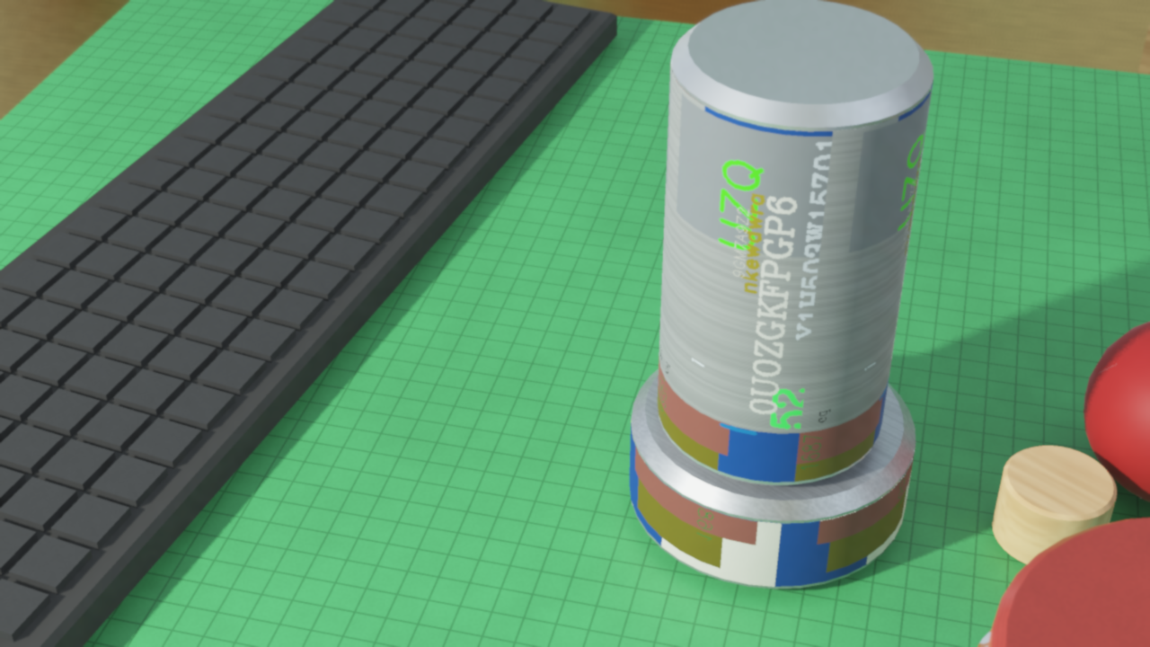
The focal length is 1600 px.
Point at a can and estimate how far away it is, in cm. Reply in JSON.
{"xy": [786, 234], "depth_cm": 39.8}
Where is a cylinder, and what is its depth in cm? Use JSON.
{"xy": [1049, 499], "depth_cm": 46.7}
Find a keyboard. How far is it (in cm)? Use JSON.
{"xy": [242, 277], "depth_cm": 57.1}
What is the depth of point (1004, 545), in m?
0.480
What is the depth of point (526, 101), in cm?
67.7
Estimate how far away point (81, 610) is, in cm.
44.5
